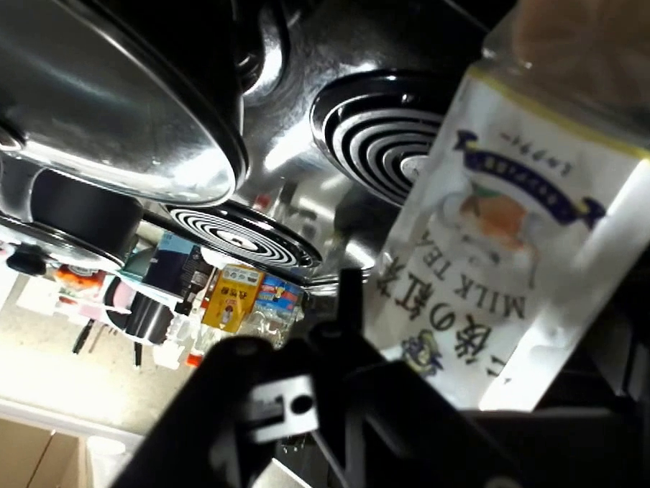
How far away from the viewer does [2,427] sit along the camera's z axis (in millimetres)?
1566

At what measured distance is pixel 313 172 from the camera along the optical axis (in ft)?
1.464

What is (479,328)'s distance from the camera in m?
0.137

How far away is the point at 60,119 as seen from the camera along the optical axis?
0.830 feet

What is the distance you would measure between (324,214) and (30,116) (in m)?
0.315

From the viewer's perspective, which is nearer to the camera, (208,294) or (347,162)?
(347,162)

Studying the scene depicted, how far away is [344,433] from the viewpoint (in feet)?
0.354

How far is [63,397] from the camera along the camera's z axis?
73.85 inches

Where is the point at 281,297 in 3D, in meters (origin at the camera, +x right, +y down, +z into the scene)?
(-0.077, 0.098, 0.971)

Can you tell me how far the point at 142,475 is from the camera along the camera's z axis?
84 mm

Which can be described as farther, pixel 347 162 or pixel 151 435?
pixel 347 162

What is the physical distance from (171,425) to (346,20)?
216mm

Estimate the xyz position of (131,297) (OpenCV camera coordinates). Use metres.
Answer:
(-0.512, 0.144, 1.469)

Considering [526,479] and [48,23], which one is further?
[48,23]

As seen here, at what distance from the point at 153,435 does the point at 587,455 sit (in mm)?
73

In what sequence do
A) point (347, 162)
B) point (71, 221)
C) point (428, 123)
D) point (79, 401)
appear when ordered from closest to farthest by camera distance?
point (428, 123), point (347, 162), point (71, 221), point (79, 401)

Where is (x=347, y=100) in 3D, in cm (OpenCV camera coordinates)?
(1.4, -8.5, 31.3)

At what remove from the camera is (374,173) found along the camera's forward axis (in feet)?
1.233

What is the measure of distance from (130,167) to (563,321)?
238mm

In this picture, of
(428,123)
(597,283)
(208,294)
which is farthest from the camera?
(208,294)

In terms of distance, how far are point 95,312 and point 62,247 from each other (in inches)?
38.31

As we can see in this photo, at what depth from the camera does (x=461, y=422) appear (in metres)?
0.084
